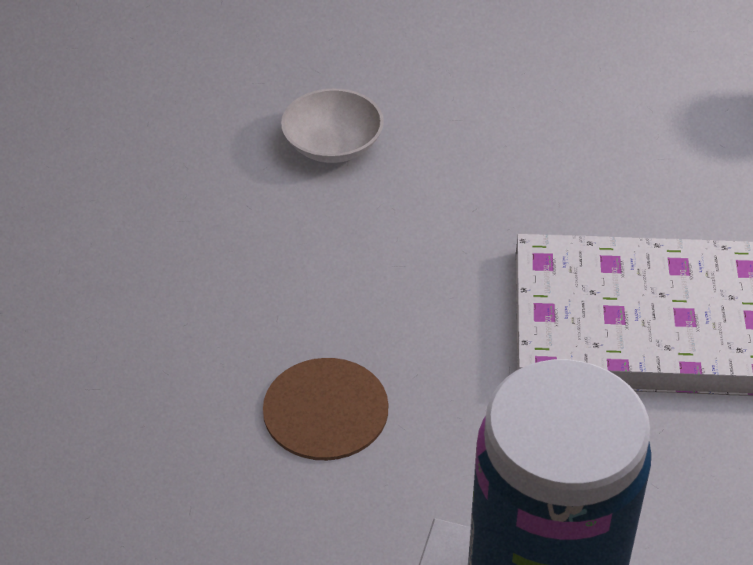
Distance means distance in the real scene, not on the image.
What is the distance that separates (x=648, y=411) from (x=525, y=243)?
6.97 inches

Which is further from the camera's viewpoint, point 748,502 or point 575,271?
point 575,271

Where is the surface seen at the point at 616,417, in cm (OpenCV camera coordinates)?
(9.9, 5.5, 60.0)

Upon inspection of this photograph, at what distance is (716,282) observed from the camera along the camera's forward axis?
1162 mm

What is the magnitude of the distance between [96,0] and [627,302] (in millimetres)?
641

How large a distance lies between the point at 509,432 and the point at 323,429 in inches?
19.94

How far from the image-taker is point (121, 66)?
138.9cm

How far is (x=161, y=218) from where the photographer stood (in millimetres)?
1249

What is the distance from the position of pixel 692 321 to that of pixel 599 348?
0.259 ft

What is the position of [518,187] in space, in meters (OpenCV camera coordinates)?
(0.124, -0.083, 1.272)

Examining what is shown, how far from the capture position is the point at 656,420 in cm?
110.0

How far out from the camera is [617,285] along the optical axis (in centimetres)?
116.1

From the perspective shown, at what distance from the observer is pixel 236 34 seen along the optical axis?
55.95 inches

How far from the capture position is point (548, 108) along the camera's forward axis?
1343mm

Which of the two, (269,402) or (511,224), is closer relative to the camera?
(269,402)

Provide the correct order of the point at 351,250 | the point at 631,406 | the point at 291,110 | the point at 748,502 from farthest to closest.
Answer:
1. the point at 291,110
2. the point at 351,250
3. the point at 748,502
4. the point at 631,406

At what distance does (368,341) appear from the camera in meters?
1.154
